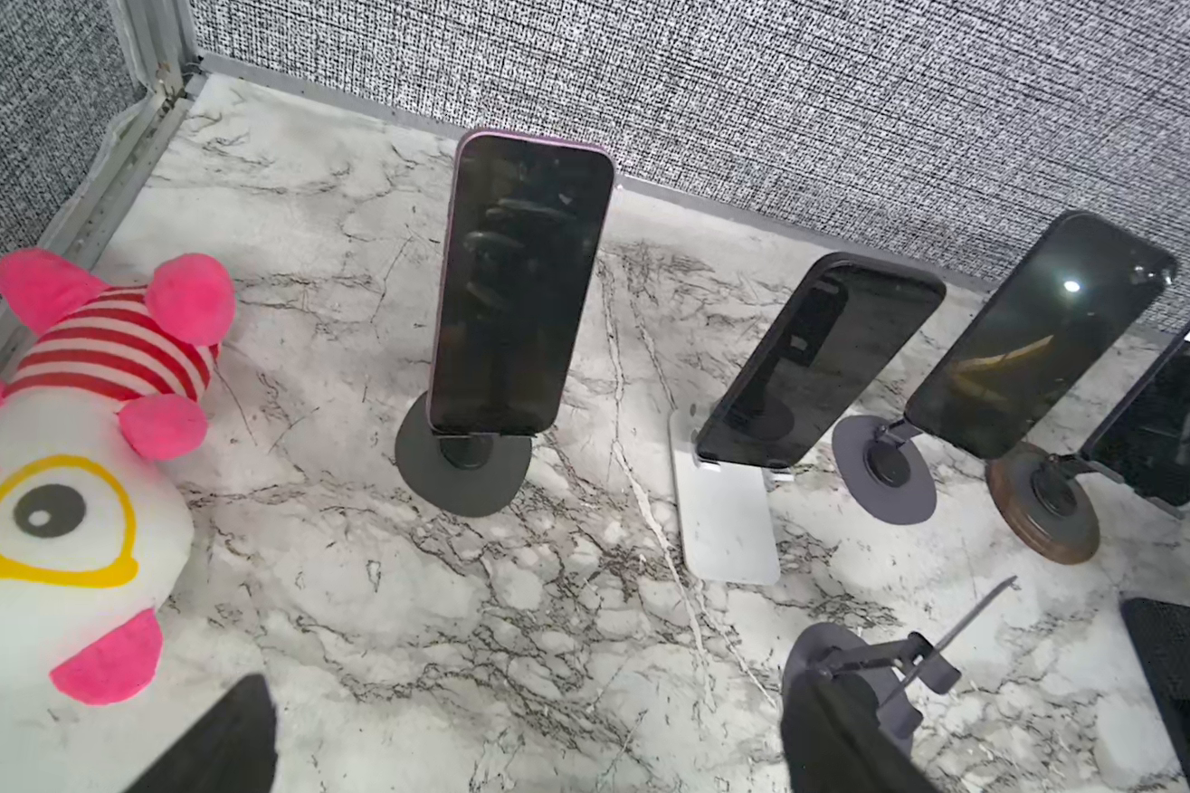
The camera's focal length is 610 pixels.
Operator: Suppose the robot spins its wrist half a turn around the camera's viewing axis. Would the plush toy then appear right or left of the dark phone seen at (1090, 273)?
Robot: Right.
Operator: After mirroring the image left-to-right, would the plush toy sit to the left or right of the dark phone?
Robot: Right.
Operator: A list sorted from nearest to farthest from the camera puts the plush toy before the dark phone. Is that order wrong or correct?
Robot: Correct.
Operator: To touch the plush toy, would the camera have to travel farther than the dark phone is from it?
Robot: No.
